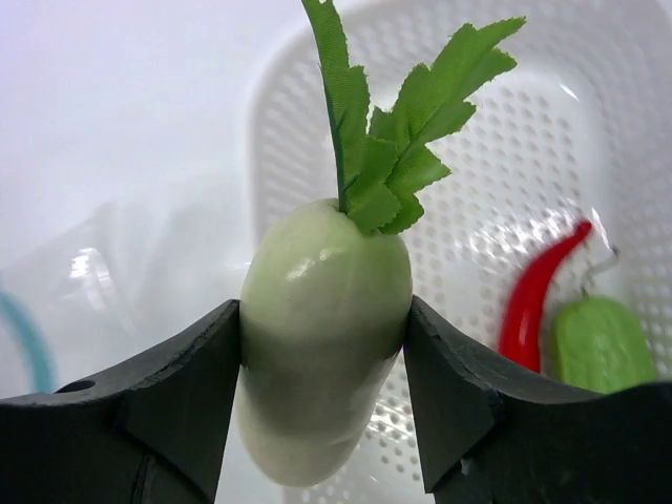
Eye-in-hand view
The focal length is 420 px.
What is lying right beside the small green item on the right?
A red chili
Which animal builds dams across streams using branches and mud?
The beaver
Give me the range from the camera to the radish at (320, 358). I need it in cm. Tell me briefly.
The radish at (320, 358) is at a depth of 12.4 cm.
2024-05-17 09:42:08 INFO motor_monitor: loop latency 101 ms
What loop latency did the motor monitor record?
The motor monitor recorded a loop latency of 101 ms.
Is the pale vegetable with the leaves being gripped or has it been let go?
It is being gripped between two black fingers.
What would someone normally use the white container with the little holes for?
Holding or draining food
